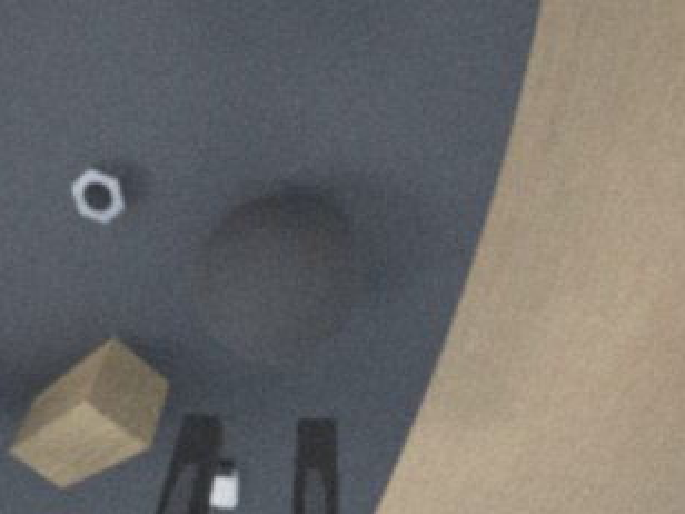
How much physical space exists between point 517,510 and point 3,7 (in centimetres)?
200.3

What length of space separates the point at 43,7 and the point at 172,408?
0.659 ft

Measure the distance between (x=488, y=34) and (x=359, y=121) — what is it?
0.055 m

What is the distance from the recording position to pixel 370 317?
20.7 cm

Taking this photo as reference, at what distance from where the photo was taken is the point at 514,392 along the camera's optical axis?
1.212 m

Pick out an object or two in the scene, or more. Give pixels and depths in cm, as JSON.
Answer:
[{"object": "block", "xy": [92, 417], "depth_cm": 17.6}, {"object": "plug", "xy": [225, 486], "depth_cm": 26.3}, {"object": "nut", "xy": [94, 201], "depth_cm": 16.6}]

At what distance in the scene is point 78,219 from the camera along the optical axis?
17.4cm

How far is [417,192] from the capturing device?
0.177 meters

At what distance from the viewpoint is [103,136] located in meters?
0.157

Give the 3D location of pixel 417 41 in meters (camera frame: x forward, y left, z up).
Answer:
(0.147, -0.025, 0.072)

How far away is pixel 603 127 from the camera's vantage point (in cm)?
83.0

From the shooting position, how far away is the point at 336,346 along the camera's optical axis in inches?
8.46

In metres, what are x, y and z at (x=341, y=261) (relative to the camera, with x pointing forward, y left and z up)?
(0.143, 0.000, -0.001)

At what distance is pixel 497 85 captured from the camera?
0.156 metres
